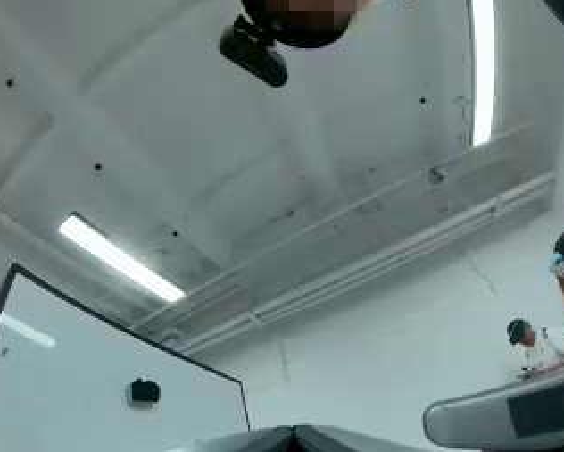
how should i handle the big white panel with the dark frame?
hold it by its frame and keep the gripper from scraping the glossy surface.
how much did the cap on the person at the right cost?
i can't tell what it cost from a photo.
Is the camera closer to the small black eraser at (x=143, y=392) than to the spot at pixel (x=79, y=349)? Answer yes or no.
no
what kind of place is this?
it's an indoor room with white walls and a high pale ceiling with beams and pipes.
